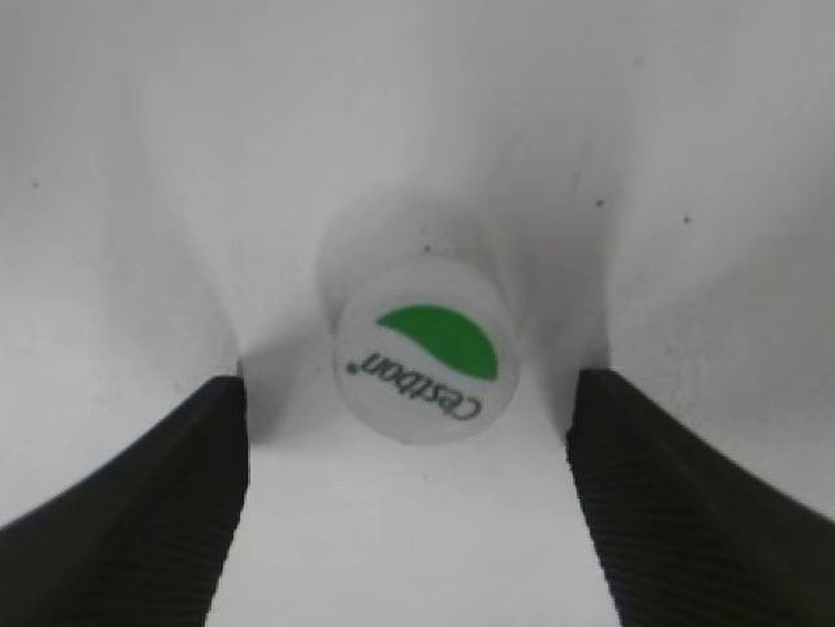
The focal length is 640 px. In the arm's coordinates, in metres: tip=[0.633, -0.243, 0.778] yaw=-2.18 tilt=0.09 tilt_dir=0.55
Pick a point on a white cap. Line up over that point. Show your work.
White cap: at (425, 349)
Going straight down, the gripper lands at: (414, 424)
Gap right in the image ~ 0.002 m
Gap up in the image ~ 0.028 m
Image right, in the arm's axes = (cos(yaw), sin(yaw)) = (cos(-2.18), sin(-2.18)) = (-0.572, -0.820)
Image up, in the arm's axes = (-sin(yaw), cos(yaw)) = (0.820, -0.572)
Move = gap right * image right + gap up * image up = 0.002 * (-0.572, -0.820) + 0.028 * (0.820, -0.572) = (0.022, -0.018) m
New position = tip + move = (0.633, -0.243) + (0.022, -0.018) = (0.655, -0.261) m
Length of the move = sqrt(0.022**2 + (-0.018)**2) = 0.028 m
Already lined up (within 0.02 m)? 0.028 >= 0.02, so no
